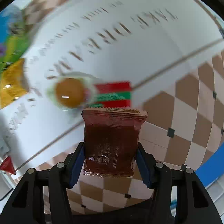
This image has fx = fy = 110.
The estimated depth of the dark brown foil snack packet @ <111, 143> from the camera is 10 centimetres.
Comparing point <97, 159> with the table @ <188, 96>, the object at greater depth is the table @ <188, 96>.
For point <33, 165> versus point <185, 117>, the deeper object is point <33, 165>.
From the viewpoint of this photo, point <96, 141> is 10 centimetres away.
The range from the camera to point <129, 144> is 10 centimetres.
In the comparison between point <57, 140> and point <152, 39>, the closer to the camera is point <152, 39>.
